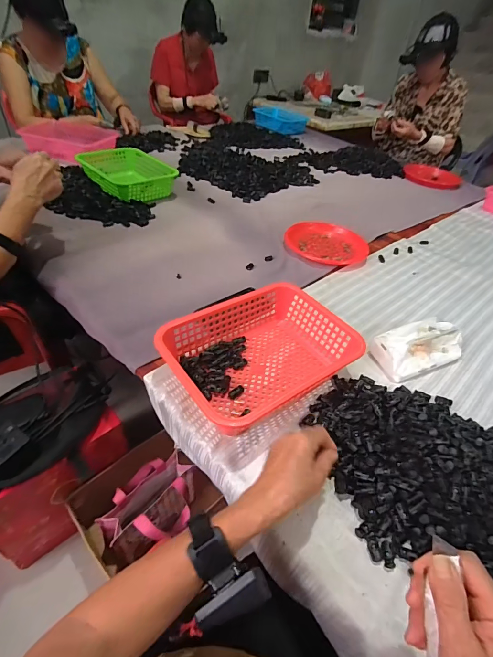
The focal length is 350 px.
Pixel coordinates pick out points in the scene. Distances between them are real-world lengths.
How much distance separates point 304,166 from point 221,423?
1.290 m

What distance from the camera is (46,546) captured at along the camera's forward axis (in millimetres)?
785

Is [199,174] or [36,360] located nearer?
[36,360]

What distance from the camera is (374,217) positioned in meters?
1.138

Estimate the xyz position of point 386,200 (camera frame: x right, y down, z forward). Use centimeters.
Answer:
(49.9, -45.6, 124.1)

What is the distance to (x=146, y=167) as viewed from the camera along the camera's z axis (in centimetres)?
116.7

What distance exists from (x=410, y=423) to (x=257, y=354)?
0.267 m

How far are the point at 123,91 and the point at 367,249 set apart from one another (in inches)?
72.00

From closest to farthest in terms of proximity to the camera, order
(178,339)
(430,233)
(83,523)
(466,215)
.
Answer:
(178,339) → (83,523) → (430,233) → (466,215)

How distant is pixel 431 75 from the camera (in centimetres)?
145.8

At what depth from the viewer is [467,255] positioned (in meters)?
1.009

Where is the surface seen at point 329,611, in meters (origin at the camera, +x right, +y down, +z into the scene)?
(0.091, 0.311, 0.382)

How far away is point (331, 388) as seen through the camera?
1.911ft

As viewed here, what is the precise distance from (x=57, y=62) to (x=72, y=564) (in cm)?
165.7

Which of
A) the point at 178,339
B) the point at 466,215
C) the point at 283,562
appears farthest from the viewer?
the point at 466,215

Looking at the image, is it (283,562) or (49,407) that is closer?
(283,562)

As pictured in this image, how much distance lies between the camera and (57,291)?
0.723 meters

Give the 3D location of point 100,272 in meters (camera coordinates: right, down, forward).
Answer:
(-0.322, -0.122, 0.764)

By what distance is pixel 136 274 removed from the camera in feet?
2.538

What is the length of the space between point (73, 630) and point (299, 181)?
1.325 m

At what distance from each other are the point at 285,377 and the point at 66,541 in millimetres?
672

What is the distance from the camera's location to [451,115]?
148.2cm

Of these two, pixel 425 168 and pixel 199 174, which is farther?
pixel 425 168
